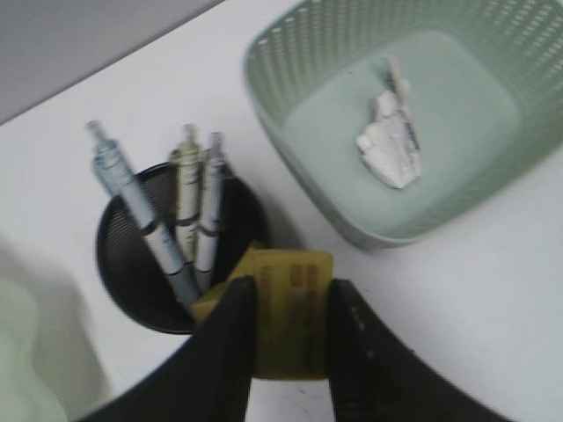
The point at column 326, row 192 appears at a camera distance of 22.4 cm.
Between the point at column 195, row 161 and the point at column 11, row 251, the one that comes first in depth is the point at column 195, row 161.
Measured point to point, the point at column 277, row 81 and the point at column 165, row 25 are 12.0 cm apart.
